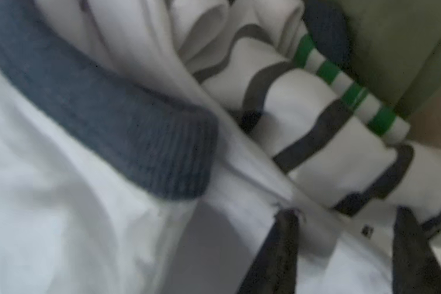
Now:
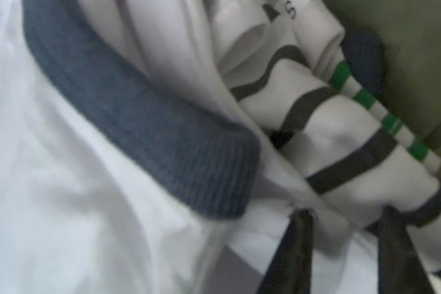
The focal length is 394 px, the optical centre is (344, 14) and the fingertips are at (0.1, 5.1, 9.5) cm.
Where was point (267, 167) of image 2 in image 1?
[231, 148]
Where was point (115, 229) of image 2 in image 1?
[82, 222]
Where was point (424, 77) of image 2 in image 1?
[388, 44]
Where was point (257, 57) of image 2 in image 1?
[220, 39]
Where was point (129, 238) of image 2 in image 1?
[96, 229]
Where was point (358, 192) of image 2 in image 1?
[319, 166]
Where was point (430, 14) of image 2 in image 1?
out of view
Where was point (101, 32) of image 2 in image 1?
[58, 28]
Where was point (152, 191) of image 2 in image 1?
[113, 179]
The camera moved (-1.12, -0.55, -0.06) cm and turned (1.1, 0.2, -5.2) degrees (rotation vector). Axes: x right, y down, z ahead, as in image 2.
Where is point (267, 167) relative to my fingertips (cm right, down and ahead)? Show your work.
In image 1: (231, 148)
Lens distortion: small
Without the rotation = (231, 148) rotated by (-1.1, -0.2, 5.2) degrees = (217, 146)
Disparity in x = 217 - 267 = -50 px
Pixels from centre = 217 - 344 = -127 px
Depth = (focal length × move right - pixels from centre × move ahead) / disparity = (394 × (-1.12) - (-127) × (-0.06)) / (-50) = (-441.28 - 7.62) / (-50) = -448.9 / (-50) = 9.0 cm
Right of the camera ≈ -1.8 cm
Down from the camera ≈ 3.3 cm
From the fingertips = (right, down, depth) - fingertips = (-1.8, 3.3, 9.0) - (0.1, 5.1, 9.5) = (-1.9, -1.8, -0.5) cm
Is that point where the fingertips would close? no
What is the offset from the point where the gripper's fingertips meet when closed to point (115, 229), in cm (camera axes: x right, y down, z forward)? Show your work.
In image 1: (82, 222)
Lens distortion: small
Without the rotation = (82, 222) rotated by (-1.1, -0.2, 5.2) degrees = (59, 207)
Disparity in x = 59 - 115 = -56 px
Pixels from centre = 59 - 344 = -285 px
Depth = (focal length × move right - pixels from centre × move ahead) / disparity = (394 × (-1.12) - (-285) × (-0.06)) / (-56) = (-441.28 - 17.1) / (-56) = -458.38 / (-56) = 8.2 cm
Right of the camera ≈ -4.8 cm
Down from the camera ≈ 4.2 cm
From the fingertips = (right, down, depth) - fingertips = (-4.8, 4.2, 8.2) - (0.1, 5.1, 9.5) = (-4.9, -0.9, -1.3) cm
Is that point where the fingertips would close? maybe
